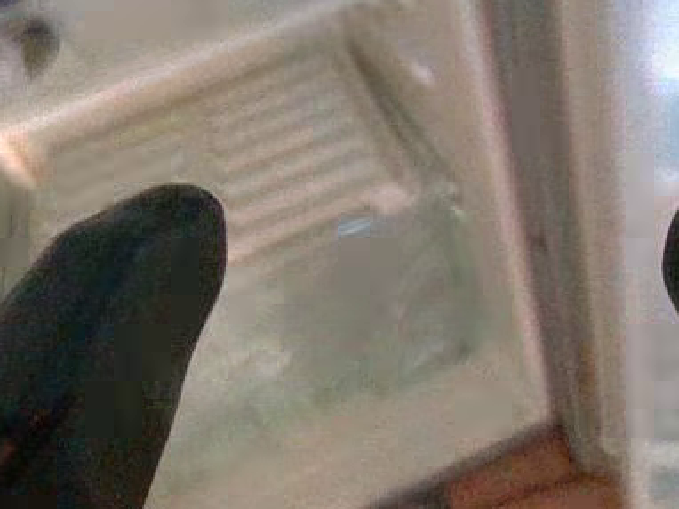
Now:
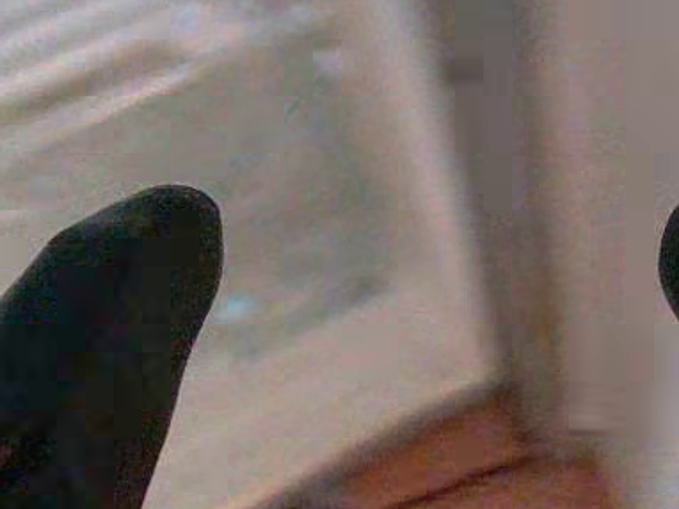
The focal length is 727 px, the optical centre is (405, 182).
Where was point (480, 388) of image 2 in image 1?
[542, 424]
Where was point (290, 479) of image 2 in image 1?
[416, 478]
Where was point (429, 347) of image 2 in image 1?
[507, 395]
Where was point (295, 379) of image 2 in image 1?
[416, 414]
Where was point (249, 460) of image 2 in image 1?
[388, 465]
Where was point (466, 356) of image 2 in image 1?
[531, 401]
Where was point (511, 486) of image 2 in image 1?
[562, 493]
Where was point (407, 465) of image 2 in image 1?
[491, 477]
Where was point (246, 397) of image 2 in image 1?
[383, 425]
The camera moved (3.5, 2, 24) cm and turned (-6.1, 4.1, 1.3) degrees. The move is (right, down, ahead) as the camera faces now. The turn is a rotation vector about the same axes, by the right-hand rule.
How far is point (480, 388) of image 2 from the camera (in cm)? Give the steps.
Same point in image 1: (542, 424)
Lens distortion: small
With the camera's turn undone = (542, 424) rotated by (6.1, -4.1, -1.3) degrees = (490, 336)
Disparity in y = 336 − 388 = -52 px
Pixels from centre = 336 − 182 = 154 px
Depth = (focal length × move down − pixels from centre × move ahead) / disparity = (727 × 2 − 154 × 24) / (-52) = (1454 − 3696) / (-52) = -2242 / (-52) = 43.1 cm
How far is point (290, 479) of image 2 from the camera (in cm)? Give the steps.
Same point in image 1: (416, 478)
Lens distortion: small
With the camera's turn undone = (416, 478) rotated by (6.1, -4.1, -1.3) degrees = (370, 392)
Disparity in y = 392 − 479 = -87 px
Pixels from centre = 392 − 182 = 210 px
Depth = (focal length × move down − pixels from centre × move ahead) / disparity = (727 × 2 − 210 × 24) / (-87) = (1454 − 5040) / (-87) = -3586 / (-87) = 41.2 cm
